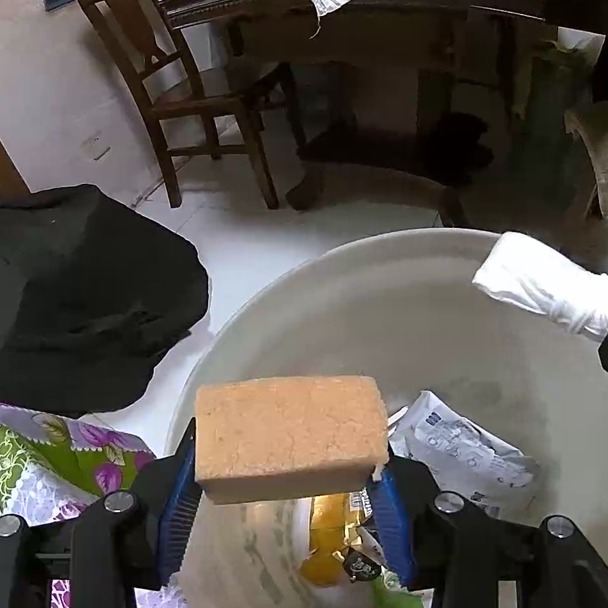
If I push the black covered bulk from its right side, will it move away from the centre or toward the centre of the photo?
away from the centre

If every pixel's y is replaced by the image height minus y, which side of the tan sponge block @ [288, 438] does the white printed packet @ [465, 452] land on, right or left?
right

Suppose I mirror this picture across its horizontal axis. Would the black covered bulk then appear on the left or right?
left

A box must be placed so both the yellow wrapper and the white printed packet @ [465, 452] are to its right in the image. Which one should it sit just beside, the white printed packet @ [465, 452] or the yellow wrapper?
the yellow wrapper

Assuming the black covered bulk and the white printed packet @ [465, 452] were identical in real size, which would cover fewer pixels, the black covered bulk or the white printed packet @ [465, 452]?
the black covered bulk

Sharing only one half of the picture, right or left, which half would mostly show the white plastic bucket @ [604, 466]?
right

